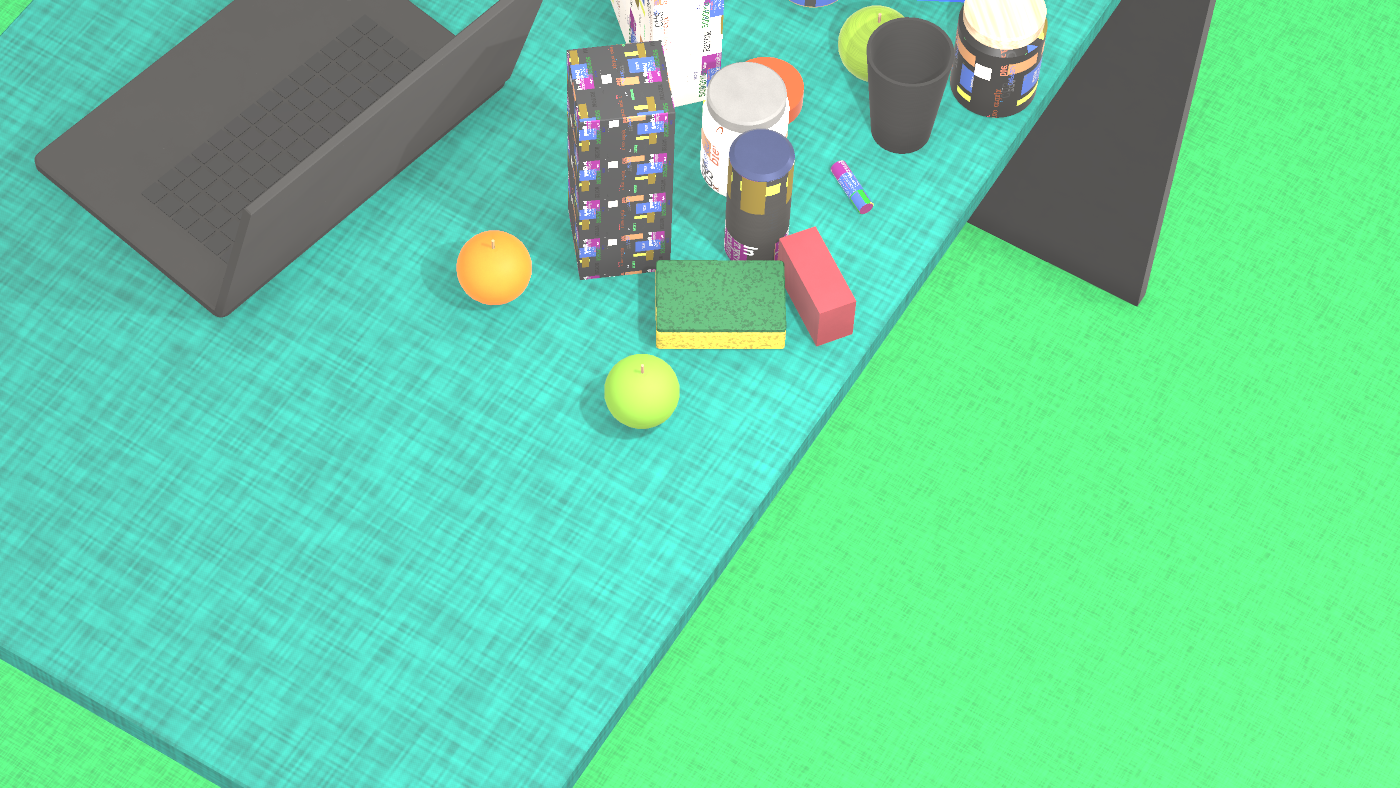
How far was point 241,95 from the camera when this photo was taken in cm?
294.0

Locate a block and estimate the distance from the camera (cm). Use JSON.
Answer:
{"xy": [817, 286], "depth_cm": 280.6}

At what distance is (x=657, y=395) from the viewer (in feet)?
9.003

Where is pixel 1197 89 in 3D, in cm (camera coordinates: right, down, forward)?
(57.8, -35.4, 400.8)

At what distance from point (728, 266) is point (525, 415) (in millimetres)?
210

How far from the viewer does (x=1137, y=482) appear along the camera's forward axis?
3.717 meters

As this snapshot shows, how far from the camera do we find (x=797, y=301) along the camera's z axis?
2841 mm

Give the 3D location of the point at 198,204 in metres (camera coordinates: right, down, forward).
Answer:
(-0.418, -0.158, 2.877)

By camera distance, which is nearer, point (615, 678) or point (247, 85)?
point (615, 678)

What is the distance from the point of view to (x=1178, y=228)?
153.55 inches

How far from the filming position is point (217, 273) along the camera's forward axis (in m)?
2.841

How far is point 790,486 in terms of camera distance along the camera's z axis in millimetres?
3703

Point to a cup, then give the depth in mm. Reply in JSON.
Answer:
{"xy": [906, 81], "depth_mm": 2939}

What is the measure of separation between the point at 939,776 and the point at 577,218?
955 millimetres

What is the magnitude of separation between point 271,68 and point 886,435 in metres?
1.022

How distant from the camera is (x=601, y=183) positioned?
9.024 feet

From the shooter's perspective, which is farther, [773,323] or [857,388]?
[857,388]

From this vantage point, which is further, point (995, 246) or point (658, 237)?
point (995, 246)

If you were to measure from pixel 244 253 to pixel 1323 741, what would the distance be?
1.390m
